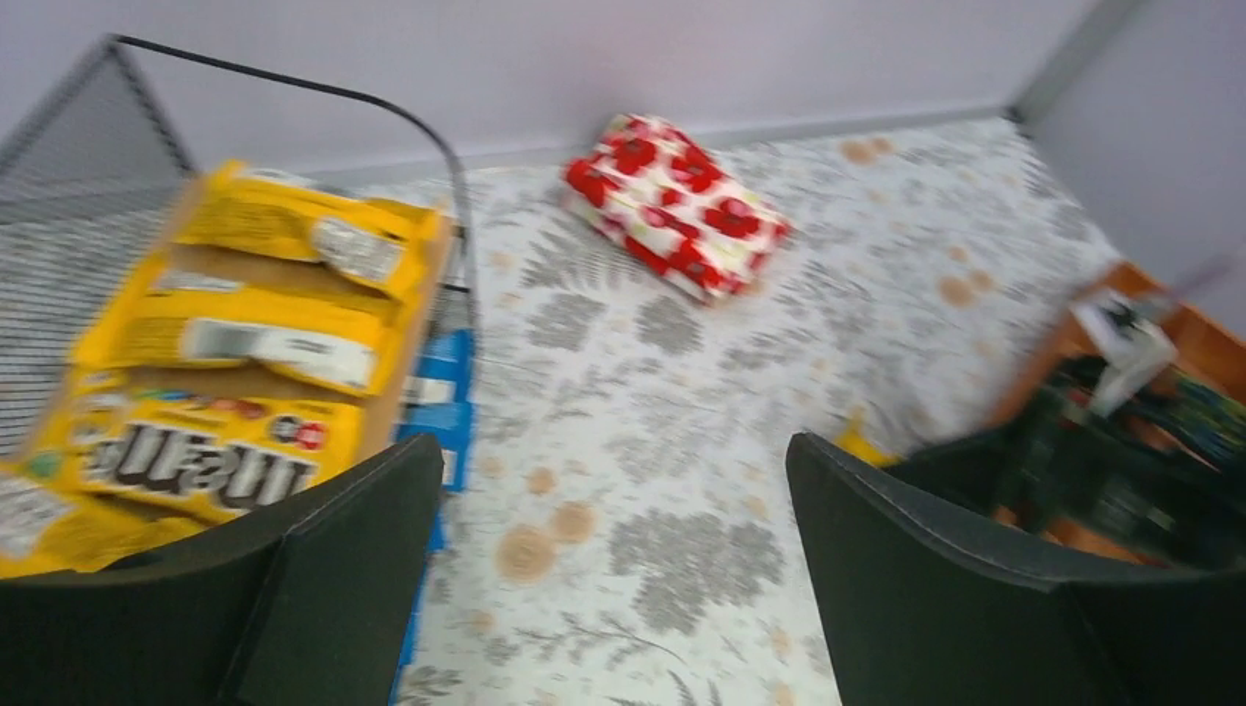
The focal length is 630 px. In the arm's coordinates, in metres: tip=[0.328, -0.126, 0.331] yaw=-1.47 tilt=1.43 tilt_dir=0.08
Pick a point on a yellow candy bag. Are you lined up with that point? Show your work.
Yellow candy bag: at (266, 214)
Going straight down, the gripper lands at: (538, 637)
Offset right in the picture ≈ -0.159 m
Offset up in the picture ≈ 0.164 m
Picture right, in the arm's axes = (cos(yaw), sin(yaw)) = (cos(-1.47), sin(-1.47)) = (0.101, -0.995)
Picture up, in the arm's axes = (-sin(yaw), cos(yaw)) = (0.995, 0.101)
Move = offset right × picture right + offset up × picture up = -0.159 × (0.101, -0.995) + 0.164 × (0.995, 0.101) = (0.147, 0.175) m
New position = tip + move = (0.328, -0.126) + (0.147, 0.175) = (0.475, 0.049) m
Length of the move = √(0.147² + 0.175²) = 0.229 m
Lined up (within 0.02 m)? 0.229 ≥ 0.02, so no
